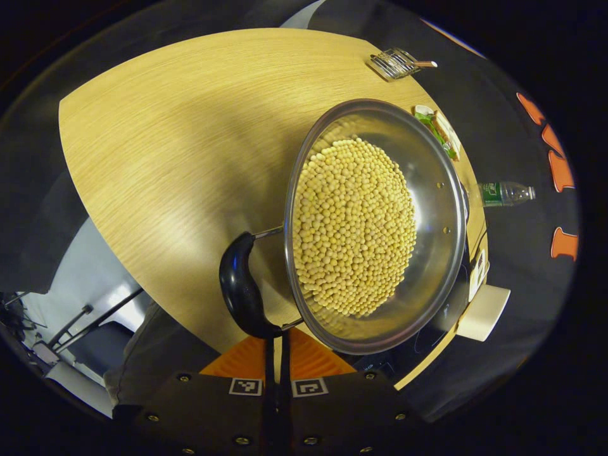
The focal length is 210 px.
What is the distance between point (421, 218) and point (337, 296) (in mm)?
168

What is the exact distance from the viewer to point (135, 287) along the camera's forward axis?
63.2 cm

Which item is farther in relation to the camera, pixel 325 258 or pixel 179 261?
pixel 325 258

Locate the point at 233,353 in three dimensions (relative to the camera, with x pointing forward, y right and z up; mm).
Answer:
(91, -38, -84)

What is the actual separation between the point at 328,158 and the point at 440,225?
0.612ft

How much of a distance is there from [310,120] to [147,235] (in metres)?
0.21

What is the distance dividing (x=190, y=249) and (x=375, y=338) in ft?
0.68

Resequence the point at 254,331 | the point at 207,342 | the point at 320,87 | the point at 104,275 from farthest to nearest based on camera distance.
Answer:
the point at 104,275, the point at 320,87, the point at 207,342, the point at 254,331

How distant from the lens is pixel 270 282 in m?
0.18

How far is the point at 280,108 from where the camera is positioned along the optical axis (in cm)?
18.1

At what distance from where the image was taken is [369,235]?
0.706ft

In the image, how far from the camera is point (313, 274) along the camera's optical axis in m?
0.19

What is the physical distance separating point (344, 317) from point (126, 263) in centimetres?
22.2

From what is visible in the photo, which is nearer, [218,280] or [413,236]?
[218,280]

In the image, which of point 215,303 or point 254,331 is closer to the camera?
point 254,331

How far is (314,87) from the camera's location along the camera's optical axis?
0.20 metres

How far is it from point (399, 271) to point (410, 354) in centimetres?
18.5

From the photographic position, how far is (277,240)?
7.26 inches

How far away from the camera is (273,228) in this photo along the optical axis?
0.592ft

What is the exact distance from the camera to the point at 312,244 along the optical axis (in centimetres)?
18.8

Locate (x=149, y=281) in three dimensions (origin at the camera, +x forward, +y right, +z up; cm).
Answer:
(12.9, -12.9, -5.2)

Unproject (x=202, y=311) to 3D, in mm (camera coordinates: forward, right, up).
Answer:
(152, -89, -86)

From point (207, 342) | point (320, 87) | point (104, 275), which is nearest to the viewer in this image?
point (207, 342)
